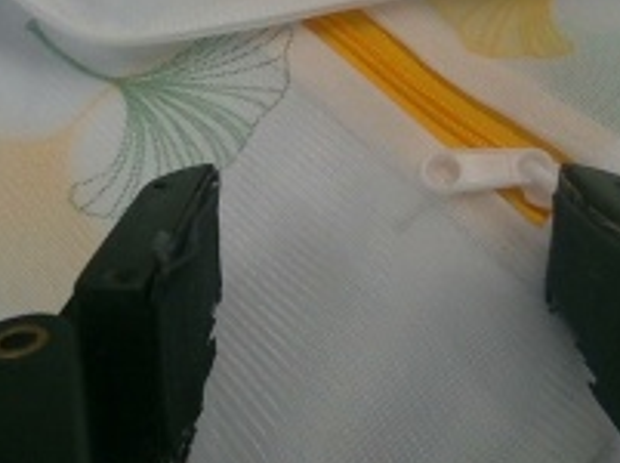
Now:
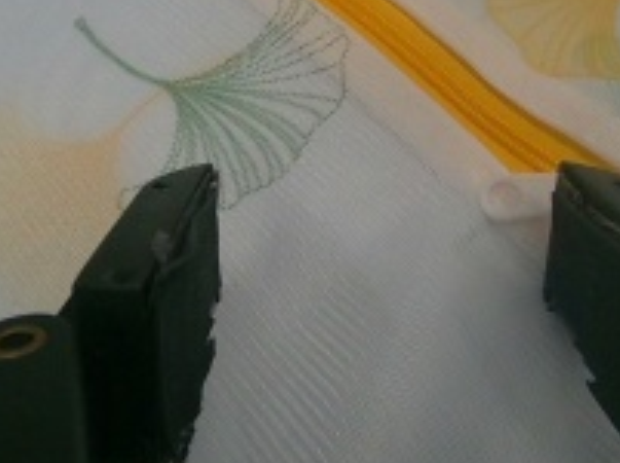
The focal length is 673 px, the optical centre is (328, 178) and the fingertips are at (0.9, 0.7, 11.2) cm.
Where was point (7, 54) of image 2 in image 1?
out of view
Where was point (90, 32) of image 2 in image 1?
[42, 33]
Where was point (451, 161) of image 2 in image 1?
[390, 141]
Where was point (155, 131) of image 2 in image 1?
[105, 126]
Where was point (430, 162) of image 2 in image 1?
[371, 144]
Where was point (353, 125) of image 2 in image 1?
[296, 112]
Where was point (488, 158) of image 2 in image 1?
[426, 137]
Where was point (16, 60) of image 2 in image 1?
out of view
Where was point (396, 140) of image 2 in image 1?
[339, 125]
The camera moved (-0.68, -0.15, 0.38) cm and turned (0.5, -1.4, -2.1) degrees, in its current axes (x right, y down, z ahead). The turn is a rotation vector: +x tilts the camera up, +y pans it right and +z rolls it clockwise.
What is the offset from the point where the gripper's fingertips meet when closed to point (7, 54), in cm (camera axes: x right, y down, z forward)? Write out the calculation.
Same point in image 1: out of view, so can't triangulate
Estimated depth ≈ 14.1 cm
Right of the camera = (x - centre x) · depth / focal length = (7 - 328) · 14.1 / 673 = -6.7 cm
Down from the camera = (y - centre y) · depth / focal length = (54 - 178) · 14.1 / 673 = -2.6 cm
Offset = (right, down, depth) - fingertips = (-6.7, -2.6, 14.1) - (0.9, 0.7, 11.2) = (-7.6, -3.3, 2.9) cm
Between the fingers? no
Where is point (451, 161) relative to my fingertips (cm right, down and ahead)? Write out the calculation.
Same point in image 1: (390, 141)
Lens distortion: small
Corrected for the turn = (390, 141) rotated by (-0.5, 1.4, 2.1) degrees = (408, 149)
Parallax in x = 408 - 451 = -43 px
Pixels from centre = 408 - 328 = 80 px
Depth = (focal length · move right - pixels from centre · move ahead) / parallax = (673 · (-0.68) - 80 · 0.38) / (-43) = (-457.64 - 30.4) / (-43) = -488.04 / (-43) = 11.3 cm
Right of the camera = (x - centre x) · depth / focal length = (451 - 328) · 11.3 / 673 = 2.1 cm
Down from the camera = (y - centre y) · depth / focal length = (161 - 178) · 11.3 / 673 = -0.3 cm
Offset = (right, down, depth) - fingertips = (2.1, -0.3, 11.3) - (0.9, 0.7, 11.2) = (1.2, -1.0, 0.1) cm
Between the fingers? yes
